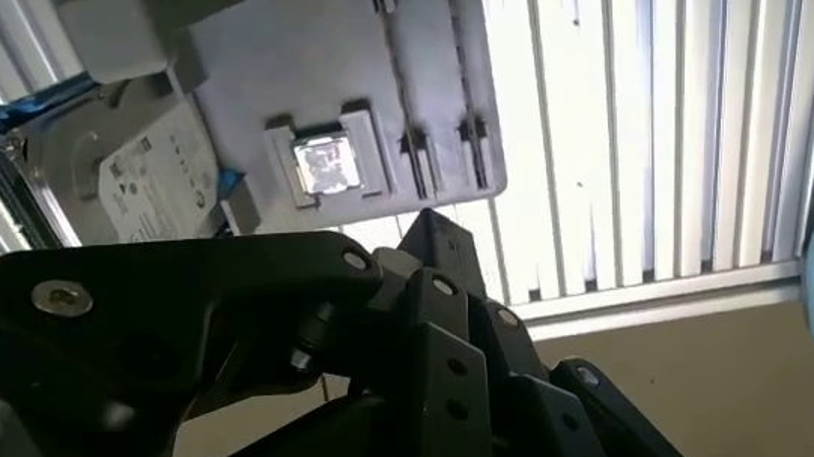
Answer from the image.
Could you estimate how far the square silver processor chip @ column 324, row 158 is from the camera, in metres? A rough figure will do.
Roughly 0.35 m
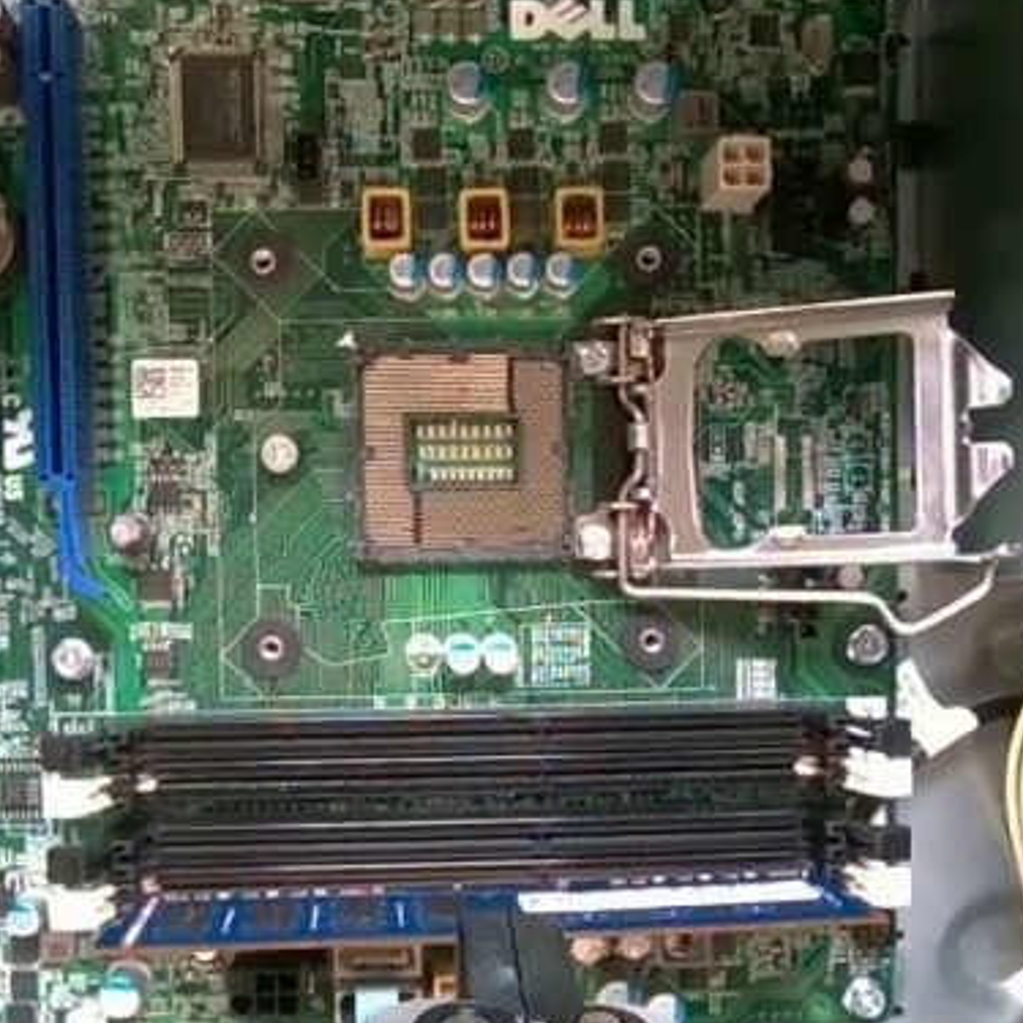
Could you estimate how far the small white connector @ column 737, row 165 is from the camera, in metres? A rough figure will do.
Roughly 0.20 m
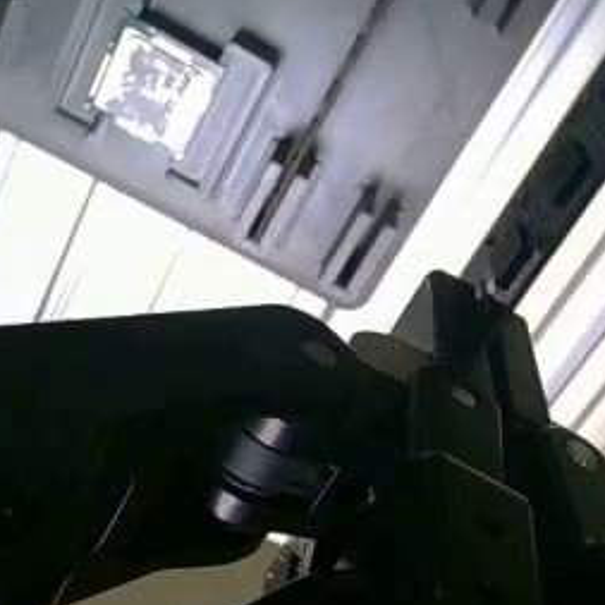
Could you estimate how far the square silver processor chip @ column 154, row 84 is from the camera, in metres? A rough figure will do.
Roughly 0.32 m
